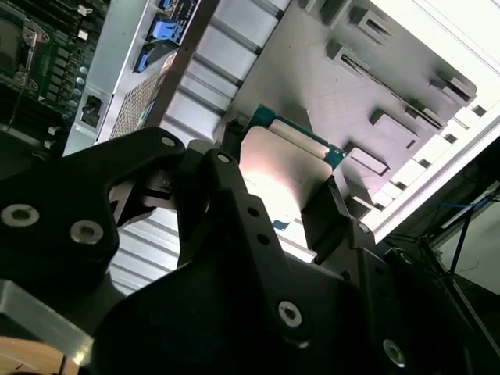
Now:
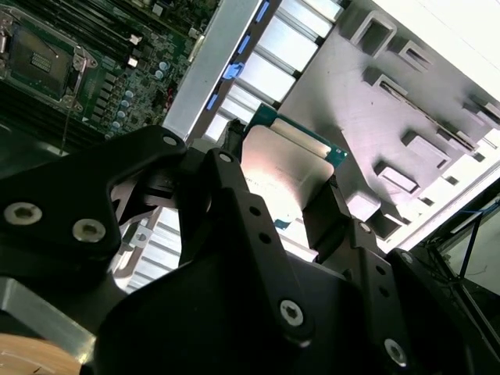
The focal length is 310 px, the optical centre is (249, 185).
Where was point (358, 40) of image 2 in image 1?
[316, 10]
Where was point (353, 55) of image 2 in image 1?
[314, 28]
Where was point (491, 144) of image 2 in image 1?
[462, 125]
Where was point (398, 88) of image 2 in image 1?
[360, 62]
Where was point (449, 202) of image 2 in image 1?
[422, 186]
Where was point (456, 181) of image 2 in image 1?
[429, 164]
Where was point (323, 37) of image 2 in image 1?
[283, 10]
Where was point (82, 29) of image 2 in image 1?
[30, 1]
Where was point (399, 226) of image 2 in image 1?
[369, 209]
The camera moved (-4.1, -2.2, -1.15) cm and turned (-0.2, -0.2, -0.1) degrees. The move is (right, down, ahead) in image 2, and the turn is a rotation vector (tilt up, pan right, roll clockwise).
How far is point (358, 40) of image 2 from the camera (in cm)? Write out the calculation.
Same point in image 1: (316, 10)
Lens distortion: small
Corrected for the turn = (316, 10) rotated by (0.2, 0.2, 0.1) degrees = (318, 9)
Shift in x = 318 - 358 = -40 px
Pixels from centre = 318 - 249 = 69 px
Depth = (focal length · move right - pixels from centre · move ahead) / shift = (310 · (-4.1) - 69 · (-1.15)) / (-40) = (-1271 - (-79.35)) / (-40) = -1191.65 / (-40) = 29.8 cm
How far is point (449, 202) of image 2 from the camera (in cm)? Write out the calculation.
Same point in image 1: (422, 186)
Lens distortion: small
Corrected for the turn = (422, 186) rotated by (0.2, 0.2, 0.1) degrees = (423, 185)
Shift in x = 423 - 449 = -26 px
Pixels from centre = 423 - 249 = 174 px
Depth = (focal length · move right - pixels from centre · move ahead) / shift = (310 · (-4.1) - 174 · (-1.15)) / (-26) = (-1271 - (-200.1)) / (-26) = -1070.9 / (-26) = 41.2 cm
